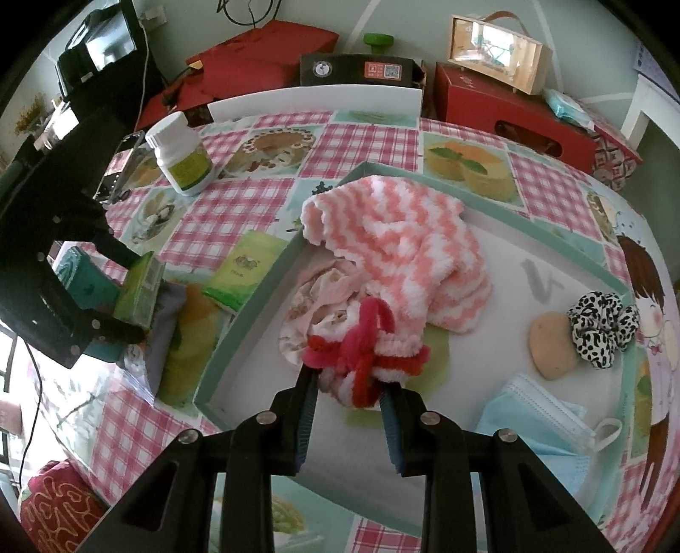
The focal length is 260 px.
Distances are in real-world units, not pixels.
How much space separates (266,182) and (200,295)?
0.463 feet

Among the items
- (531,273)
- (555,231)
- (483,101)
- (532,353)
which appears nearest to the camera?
(532,353)

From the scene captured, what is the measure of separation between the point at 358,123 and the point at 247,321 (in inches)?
11.60

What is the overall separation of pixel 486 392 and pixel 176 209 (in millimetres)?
363

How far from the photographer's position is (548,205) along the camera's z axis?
0.709ft

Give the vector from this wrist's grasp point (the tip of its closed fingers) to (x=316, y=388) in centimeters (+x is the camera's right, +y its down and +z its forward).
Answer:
(-1.3, 0.1, -2.2)

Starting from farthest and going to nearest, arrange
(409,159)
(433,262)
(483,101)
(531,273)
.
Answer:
1. (483,101)
2. (409,159)
3. (531,273)
4. (433,262)

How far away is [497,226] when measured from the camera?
190 millimetres

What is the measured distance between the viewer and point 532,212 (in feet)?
0.691

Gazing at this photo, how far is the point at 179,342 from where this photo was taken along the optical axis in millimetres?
179

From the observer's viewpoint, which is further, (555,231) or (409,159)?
(409,159)

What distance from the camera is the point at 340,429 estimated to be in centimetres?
14.3

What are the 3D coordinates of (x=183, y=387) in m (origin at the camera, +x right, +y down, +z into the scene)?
(-0.122, 0.066, 0.163)

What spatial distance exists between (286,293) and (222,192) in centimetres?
17.3

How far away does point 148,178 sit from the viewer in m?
0.303

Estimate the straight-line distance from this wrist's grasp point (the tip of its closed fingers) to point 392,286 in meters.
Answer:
0.052

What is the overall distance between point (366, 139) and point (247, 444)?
1.061ft

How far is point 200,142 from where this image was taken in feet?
0.747

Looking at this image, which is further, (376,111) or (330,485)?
(376,111)

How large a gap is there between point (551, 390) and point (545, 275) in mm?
98

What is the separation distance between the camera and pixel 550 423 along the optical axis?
0.357 feet

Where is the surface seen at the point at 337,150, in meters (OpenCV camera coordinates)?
(-0.009, -0.173, 0.269)

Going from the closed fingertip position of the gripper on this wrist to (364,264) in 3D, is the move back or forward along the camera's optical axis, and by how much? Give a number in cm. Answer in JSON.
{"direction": "forward", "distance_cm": 4.0}

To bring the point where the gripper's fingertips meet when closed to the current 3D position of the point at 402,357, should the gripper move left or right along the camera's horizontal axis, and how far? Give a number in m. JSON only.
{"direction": "right", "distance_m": 0.022}

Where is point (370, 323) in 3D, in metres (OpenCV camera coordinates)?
(0.010, 0.010, 0.107)

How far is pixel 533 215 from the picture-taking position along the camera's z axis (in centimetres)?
20.9

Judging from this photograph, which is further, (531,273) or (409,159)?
(409,159)
